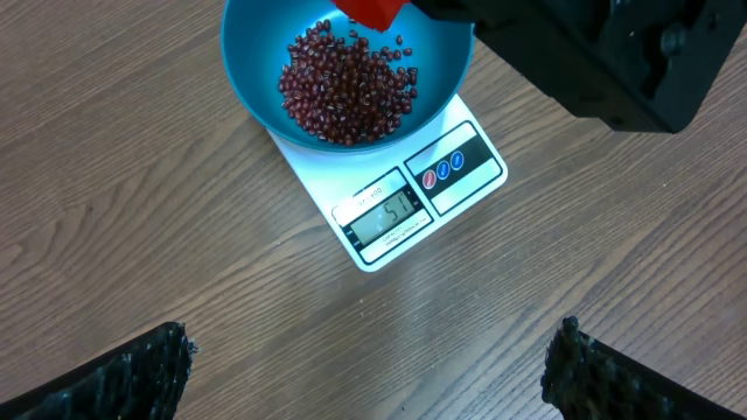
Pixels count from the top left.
Measured along the approach axis, the fingertips are short of the white scale at pixel [385, 215] by 21.1 cm.
The sideways correction needed to align the end effector with the white scale at pixel [385, 215] is 0.9 cm to the right.
